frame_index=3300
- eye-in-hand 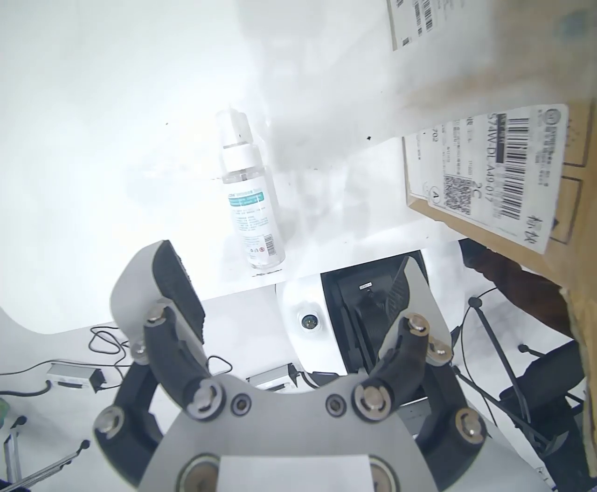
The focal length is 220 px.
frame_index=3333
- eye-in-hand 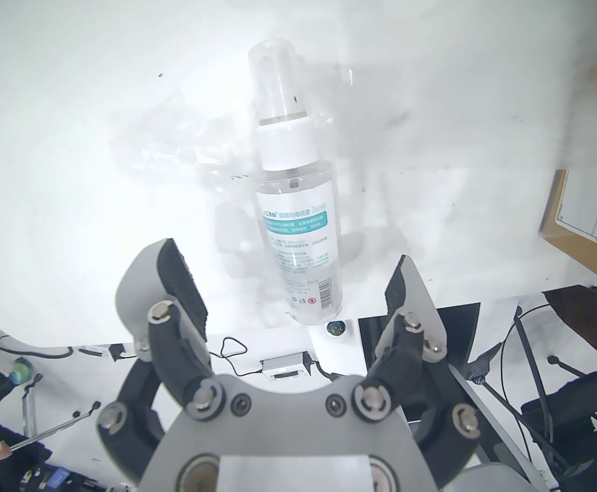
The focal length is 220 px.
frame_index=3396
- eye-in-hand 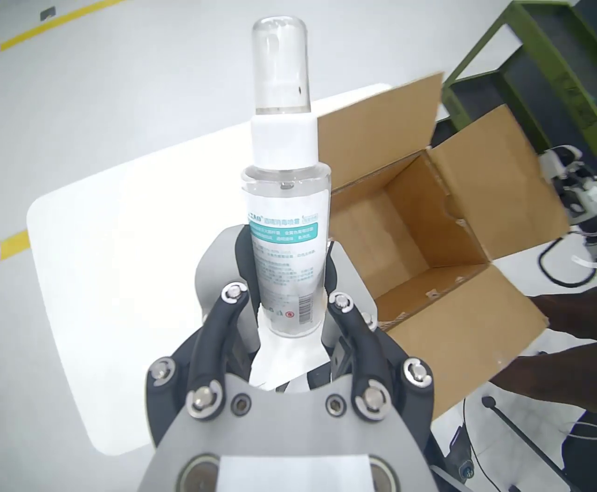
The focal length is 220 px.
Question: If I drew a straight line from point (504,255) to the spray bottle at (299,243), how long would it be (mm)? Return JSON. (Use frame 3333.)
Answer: {"value_mm": 160}

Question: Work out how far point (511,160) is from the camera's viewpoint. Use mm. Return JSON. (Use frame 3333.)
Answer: {"value_mm": 121}

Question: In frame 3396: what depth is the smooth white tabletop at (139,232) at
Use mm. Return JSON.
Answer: {"value_mm": 481}

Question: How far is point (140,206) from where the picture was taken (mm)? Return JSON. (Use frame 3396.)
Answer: {"value_mm": 489}

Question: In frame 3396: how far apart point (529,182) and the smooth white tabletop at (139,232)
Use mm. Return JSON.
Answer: {"value_mm": 724}

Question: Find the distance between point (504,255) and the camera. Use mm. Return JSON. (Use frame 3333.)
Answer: {"value_mm": 155}

